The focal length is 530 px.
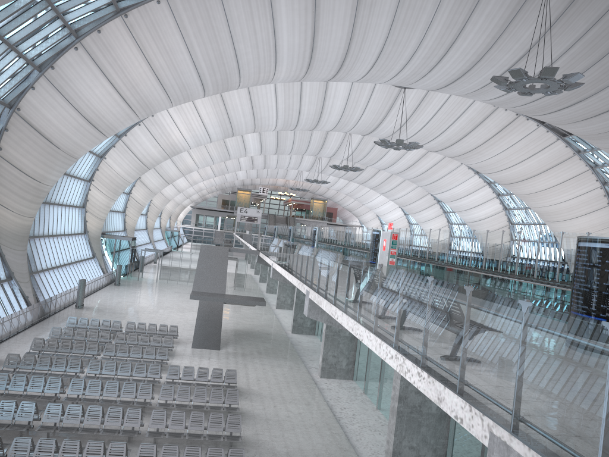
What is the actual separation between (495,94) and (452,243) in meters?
18.5

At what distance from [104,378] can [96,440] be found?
444cm

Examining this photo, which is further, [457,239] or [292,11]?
[292,11]

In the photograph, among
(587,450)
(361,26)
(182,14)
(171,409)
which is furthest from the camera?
(361,26)

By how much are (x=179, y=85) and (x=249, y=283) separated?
34.5 meters

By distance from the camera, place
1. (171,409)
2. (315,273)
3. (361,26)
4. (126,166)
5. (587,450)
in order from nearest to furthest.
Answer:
1. (587,450)
2. (315,273)
3. (171,409)
4. (361,26)
5. (126,166)

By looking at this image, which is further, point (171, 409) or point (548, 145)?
point (548, 145)

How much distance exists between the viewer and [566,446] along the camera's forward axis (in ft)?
11.7

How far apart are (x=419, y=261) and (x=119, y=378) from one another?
1164 centimetres

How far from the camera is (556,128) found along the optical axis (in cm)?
4545

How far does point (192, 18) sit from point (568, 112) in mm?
24396

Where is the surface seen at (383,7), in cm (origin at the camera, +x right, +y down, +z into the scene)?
(393, -1094, 2611)

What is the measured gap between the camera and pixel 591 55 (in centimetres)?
2865

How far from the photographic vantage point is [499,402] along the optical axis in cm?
441

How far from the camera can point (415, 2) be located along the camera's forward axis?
25.9 m

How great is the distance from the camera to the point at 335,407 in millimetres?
20133

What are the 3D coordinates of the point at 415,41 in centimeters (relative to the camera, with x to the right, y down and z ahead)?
(600, -1012, 2854)

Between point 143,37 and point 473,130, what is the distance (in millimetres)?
32239

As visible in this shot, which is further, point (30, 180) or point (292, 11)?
point (30, 180)

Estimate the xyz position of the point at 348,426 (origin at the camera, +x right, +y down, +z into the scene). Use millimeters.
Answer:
(1513, 6865, 18255)

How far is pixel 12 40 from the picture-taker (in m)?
20.6

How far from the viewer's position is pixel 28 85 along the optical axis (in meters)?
24.2

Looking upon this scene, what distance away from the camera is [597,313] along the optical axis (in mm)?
8237
